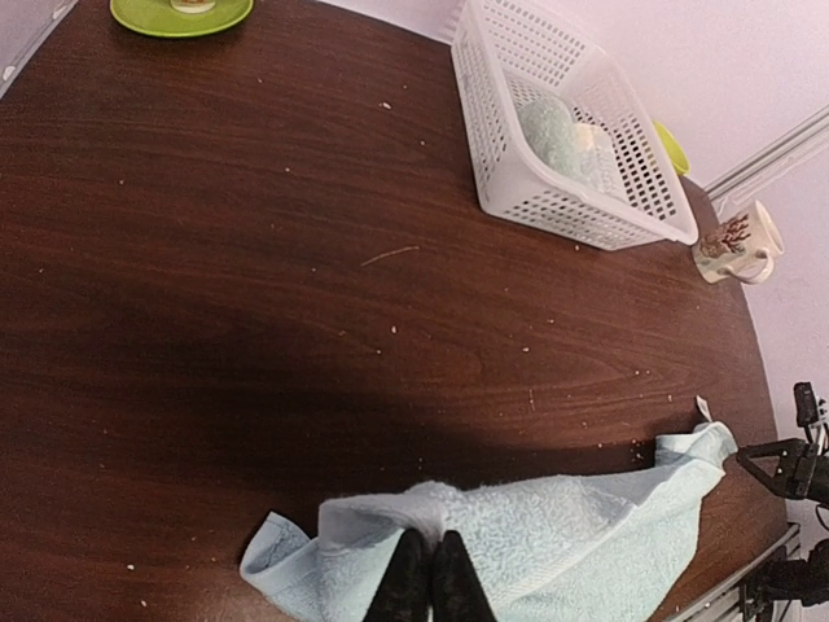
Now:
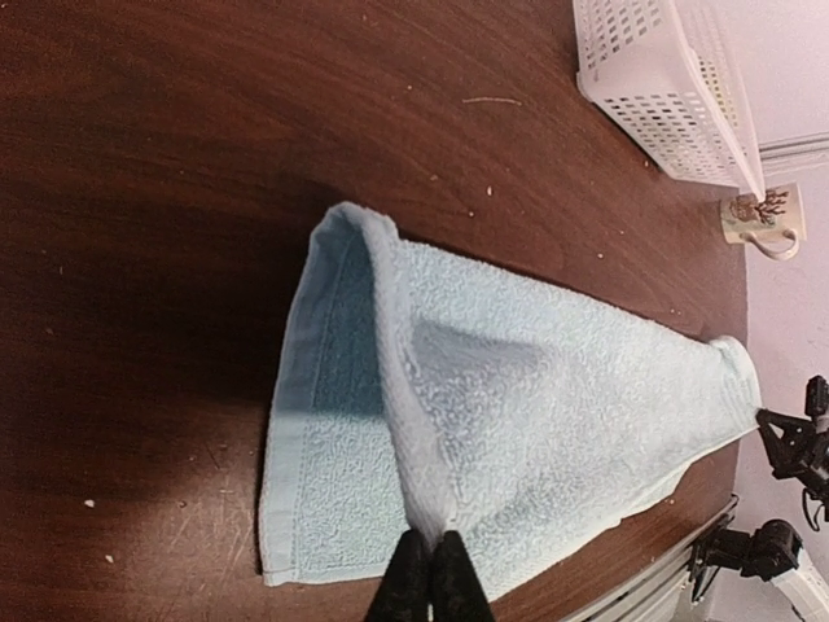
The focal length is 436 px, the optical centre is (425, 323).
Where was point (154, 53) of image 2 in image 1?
[137, 292]
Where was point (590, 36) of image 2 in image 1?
[478, 161]
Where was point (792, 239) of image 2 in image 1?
[764, 257]
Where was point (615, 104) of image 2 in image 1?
[514, 212]
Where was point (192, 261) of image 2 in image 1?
[180, 419]
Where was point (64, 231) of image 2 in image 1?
[103, 408]
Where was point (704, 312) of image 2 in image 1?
[686, 361]
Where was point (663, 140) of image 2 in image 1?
[575, 225]
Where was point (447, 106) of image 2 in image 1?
[347, 274]
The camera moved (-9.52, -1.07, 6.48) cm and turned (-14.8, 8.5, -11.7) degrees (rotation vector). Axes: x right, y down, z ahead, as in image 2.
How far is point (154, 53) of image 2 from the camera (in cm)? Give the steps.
In image 1: (137, 292)
Lens distortion: too large to triangulate
Estimated depth ≈ 12.4 cm
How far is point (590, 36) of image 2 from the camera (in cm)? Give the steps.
In image 1: (478, 161)
Lens distortion: too large to triangulate
Estimated depth ≈ 28.4 cm
